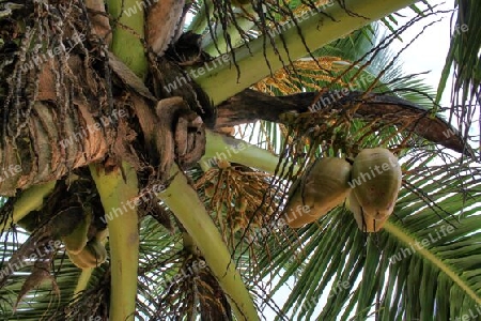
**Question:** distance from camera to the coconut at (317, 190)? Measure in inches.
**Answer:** 104.7 in.

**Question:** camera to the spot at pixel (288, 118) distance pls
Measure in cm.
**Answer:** 291.7 cm.

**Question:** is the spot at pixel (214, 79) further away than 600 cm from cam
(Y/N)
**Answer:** N.

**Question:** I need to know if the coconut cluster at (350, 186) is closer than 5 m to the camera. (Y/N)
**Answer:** Y.

